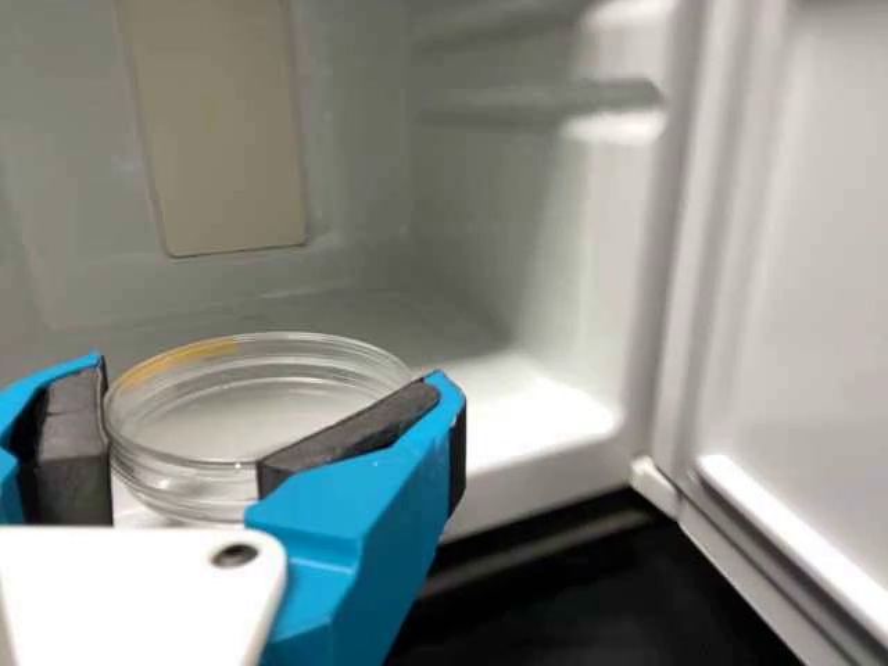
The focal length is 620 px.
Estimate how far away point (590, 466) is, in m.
0.32
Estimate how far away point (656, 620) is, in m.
0.29
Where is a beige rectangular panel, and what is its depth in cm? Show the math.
Location: (224, 125)
Endpoints: (141, 130), (297, 114)
Span in pixels = √((297 - 141)² + (130 - 114)²) = 157 px
Actual span ≈ 11.0 cm
Distance = focal length × actual span / span in pixels = 620 × 11.0 / 157 = 43.4 cm
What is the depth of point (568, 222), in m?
0.33
